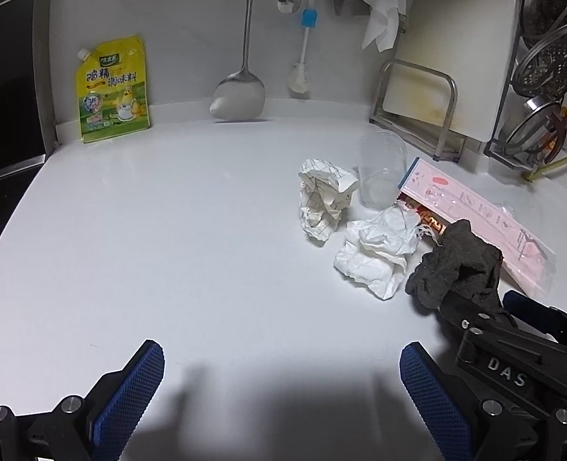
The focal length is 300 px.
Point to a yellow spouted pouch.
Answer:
[114, 87]

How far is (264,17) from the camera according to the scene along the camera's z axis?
1.443 feet

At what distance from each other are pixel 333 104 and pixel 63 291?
1.993 ft

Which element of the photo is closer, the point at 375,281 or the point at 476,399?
the point at 476,399

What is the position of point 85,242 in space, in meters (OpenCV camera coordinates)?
(-0.170, 0.006, 0.213)

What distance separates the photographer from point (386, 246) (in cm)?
20.0

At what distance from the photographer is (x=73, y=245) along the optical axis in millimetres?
208

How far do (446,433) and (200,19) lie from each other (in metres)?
0.586

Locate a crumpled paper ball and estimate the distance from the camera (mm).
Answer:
(326, 196), 236 mm

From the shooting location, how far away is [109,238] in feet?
0.726

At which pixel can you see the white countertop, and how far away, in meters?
(137,227), 0.237 meters

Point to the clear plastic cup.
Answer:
[380,170]

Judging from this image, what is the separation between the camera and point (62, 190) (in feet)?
0.924

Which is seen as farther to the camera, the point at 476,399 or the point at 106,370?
the point at 106,370

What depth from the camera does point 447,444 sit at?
0.059 meters

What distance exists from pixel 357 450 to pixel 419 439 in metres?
0.037

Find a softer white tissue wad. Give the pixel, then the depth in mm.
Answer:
(374,252), 203 mm

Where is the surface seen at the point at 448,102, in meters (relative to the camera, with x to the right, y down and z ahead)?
(0.299, -0.242, 0.446)

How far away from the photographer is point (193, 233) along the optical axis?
238mm

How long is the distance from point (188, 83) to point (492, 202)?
560 mm

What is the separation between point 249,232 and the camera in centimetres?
24.6

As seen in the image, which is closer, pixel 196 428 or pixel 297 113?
pixel 196 428
